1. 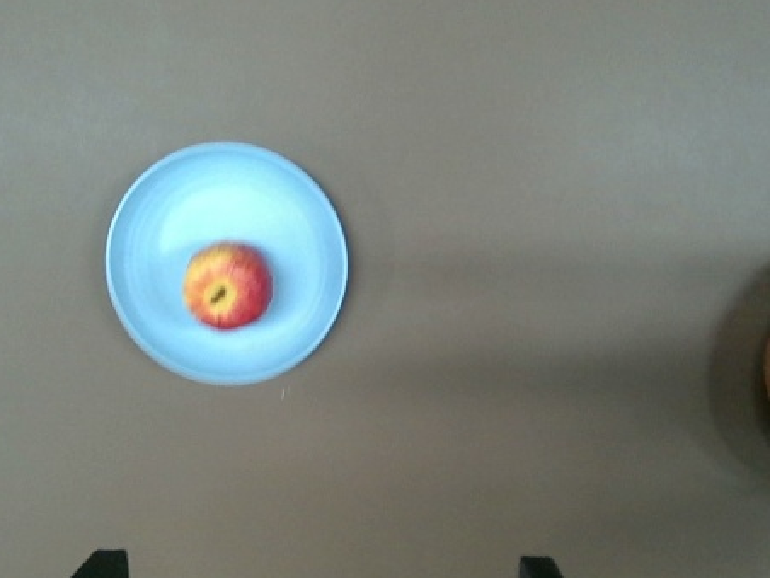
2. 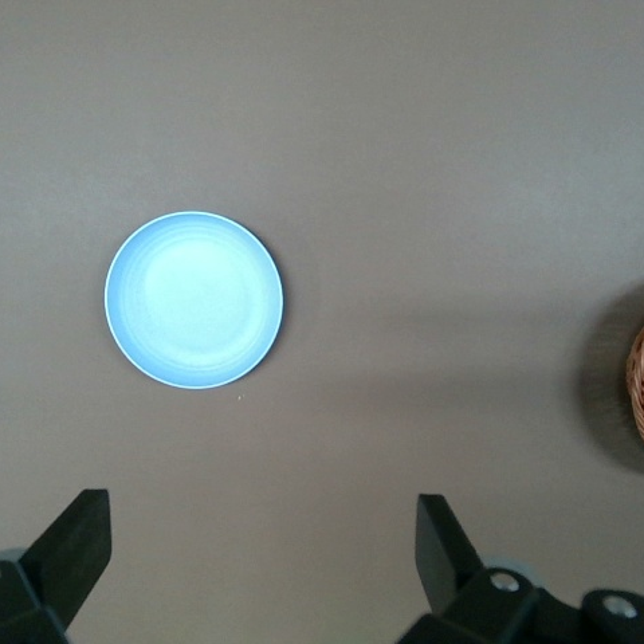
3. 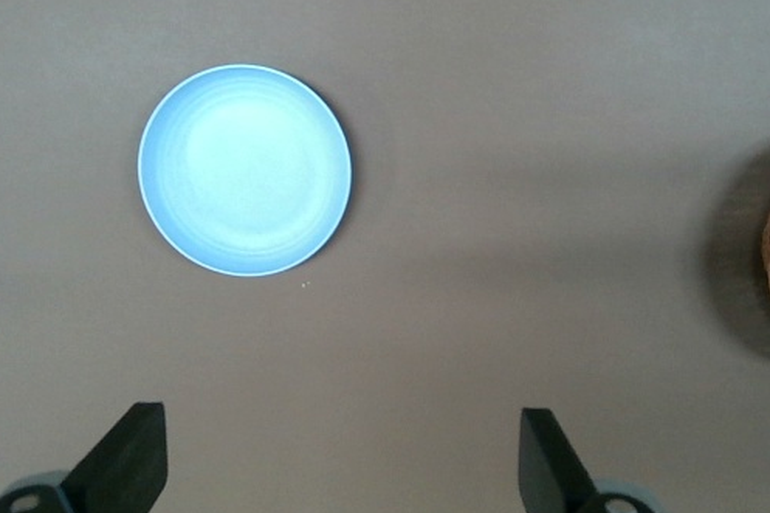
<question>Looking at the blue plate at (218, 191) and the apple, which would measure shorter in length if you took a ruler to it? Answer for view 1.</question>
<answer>apple</answer>
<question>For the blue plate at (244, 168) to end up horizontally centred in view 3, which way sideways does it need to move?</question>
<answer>right</answer>
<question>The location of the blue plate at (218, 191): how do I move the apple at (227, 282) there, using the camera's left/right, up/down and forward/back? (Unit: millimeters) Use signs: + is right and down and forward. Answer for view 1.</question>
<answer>(-15, -79, 35)</answer>
